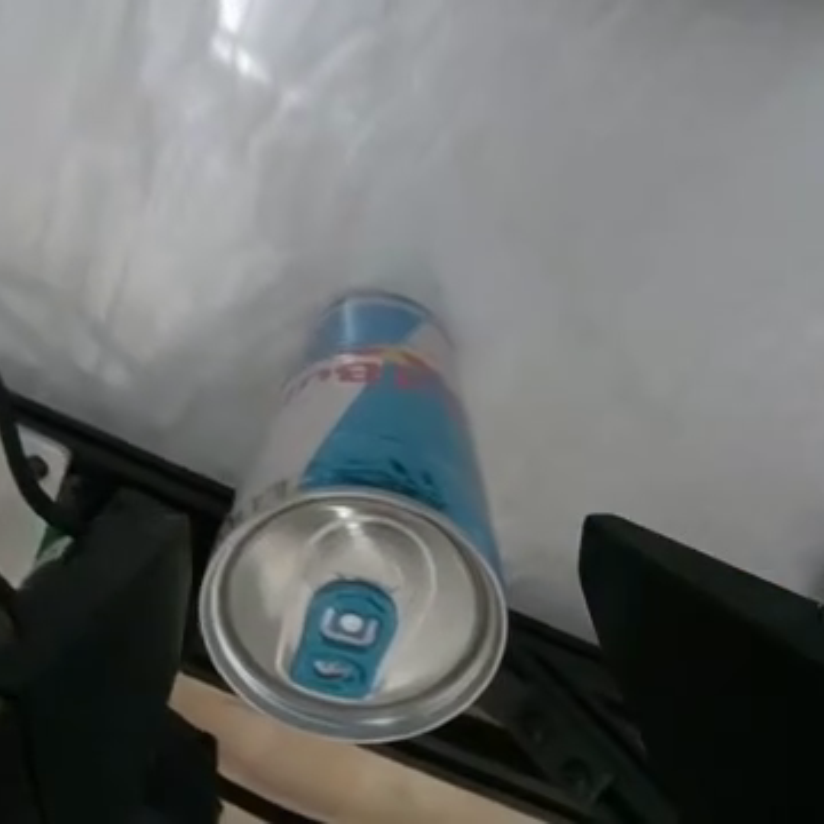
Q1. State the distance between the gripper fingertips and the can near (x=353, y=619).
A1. approximately 0.033m

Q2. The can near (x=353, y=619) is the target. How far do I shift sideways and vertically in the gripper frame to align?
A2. left 0.004m / down 0.026m

